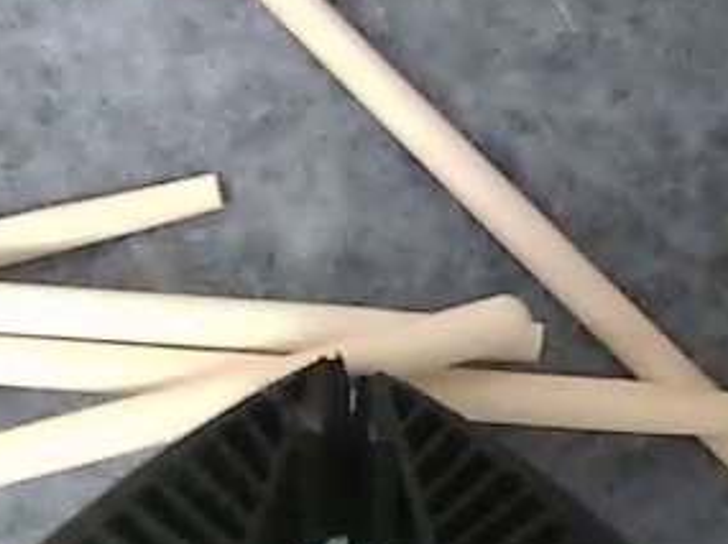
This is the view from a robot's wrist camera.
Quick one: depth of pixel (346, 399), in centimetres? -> 12.5 centimetres.
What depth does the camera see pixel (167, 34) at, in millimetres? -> 148 millimetres.
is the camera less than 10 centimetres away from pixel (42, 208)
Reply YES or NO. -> NO.
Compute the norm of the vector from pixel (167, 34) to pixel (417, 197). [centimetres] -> 3.9 centimetres.
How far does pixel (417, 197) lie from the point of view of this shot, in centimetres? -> 14.1 centimetres.
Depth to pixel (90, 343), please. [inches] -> 5.3 inches.
